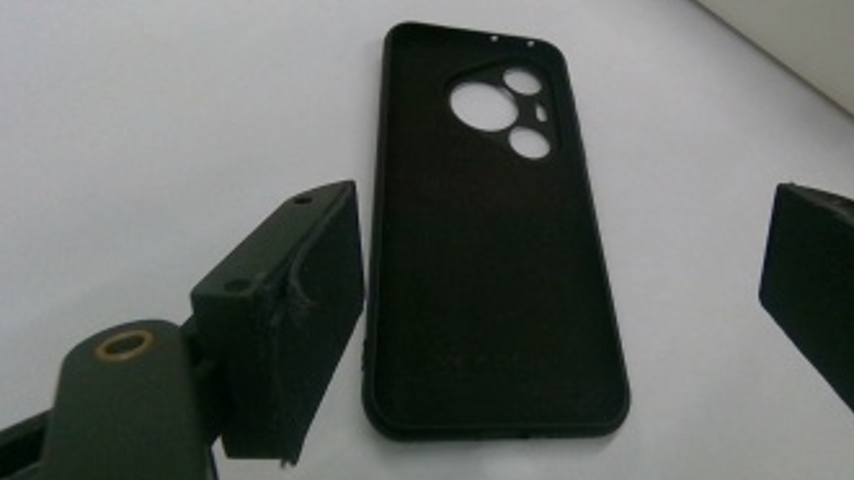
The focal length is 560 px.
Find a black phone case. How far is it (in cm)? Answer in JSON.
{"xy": [491, 341], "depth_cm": 17.3}
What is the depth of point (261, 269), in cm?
6.9
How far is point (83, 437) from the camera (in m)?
0.051
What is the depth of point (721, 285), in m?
0.212
